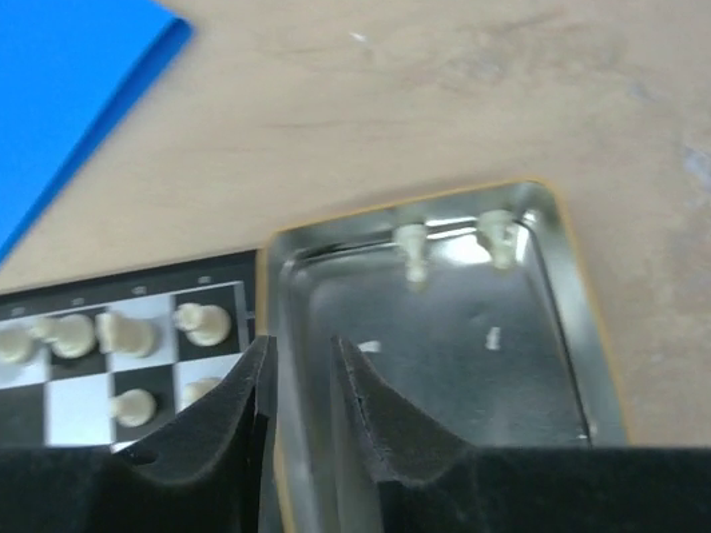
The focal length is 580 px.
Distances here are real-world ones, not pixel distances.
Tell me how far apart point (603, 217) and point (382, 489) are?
23.7 cm

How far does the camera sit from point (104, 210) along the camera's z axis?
11.59 inches

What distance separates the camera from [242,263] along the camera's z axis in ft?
0.857

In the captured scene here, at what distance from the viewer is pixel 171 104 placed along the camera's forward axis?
30.8 cm

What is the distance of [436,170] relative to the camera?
282 mm

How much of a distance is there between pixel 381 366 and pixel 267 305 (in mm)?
57

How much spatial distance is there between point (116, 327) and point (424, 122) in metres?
0.172

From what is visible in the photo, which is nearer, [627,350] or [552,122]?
[627,350]

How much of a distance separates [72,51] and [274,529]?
0.265m

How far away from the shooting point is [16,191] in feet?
0.966

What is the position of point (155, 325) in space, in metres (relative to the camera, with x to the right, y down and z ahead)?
(-0.091, 0.027, 0.256)

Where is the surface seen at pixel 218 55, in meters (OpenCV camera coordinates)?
(-0.075, -0.114, 0.313)

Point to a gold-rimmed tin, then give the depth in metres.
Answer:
[533, 361], 0.250 metres

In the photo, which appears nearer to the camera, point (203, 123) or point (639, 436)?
point (639, 436)

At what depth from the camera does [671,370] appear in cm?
24.7

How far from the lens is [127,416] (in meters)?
0.240

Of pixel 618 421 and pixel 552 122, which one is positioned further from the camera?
pixel 552 122

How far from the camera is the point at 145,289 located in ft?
0.859
